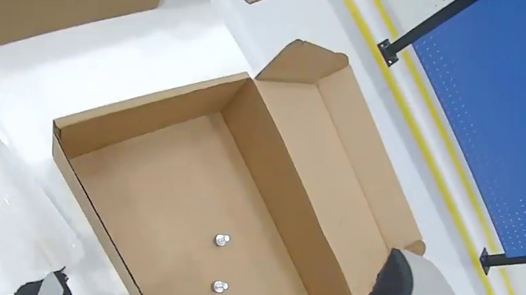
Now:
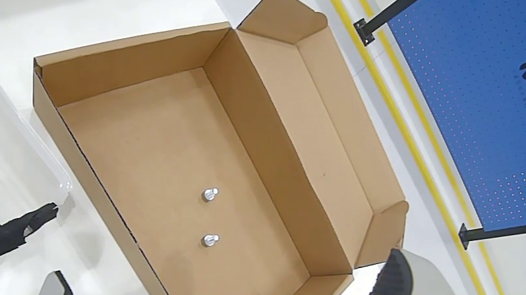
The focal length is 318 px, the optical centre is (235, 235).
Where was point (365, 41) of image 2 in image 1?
[389, 62]
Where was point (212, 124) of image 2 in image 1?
[227, 167]
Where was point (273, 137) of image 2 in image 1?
[286, 184]
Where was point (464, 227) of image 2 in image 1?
[485, 252]
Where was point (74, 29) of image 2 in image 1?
[95, 77]
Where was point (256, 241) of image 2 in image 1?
[265, 286]
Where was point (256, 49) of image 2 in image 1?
[273, 96]
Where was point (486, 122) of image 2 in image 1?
[511, 147]
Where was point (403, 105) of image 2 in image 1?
[425, 126]
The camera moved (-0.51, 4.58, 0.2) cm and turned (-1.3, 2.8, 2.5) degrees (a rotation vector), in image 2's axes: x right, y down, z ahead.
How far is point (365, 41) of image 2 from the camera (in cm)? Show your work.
In image 1: (389, 62)
Lens distortion: too large to triangulate
Estimated depth ≈ 172.7 cm
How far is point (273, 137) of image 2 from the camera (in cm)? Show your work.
In image 1: (286, 184)
Lens distortion: small
Without the rotation = (286, 184) rotated by (1.3, -2.8, -2.5) degrees = (268, 175)
Disparity in y = 175 − 137 = 38 px
Pixels from centre = 175 − 235 = -60 px
Depth = (focal length × move down − pixels from centre × move ahead) / disparity = (318 × 4.58 − (-60) × 0.2) / 38 = (1456.44 − (-12)) / 38 = 1468.44 / 38 = 38.6 cm
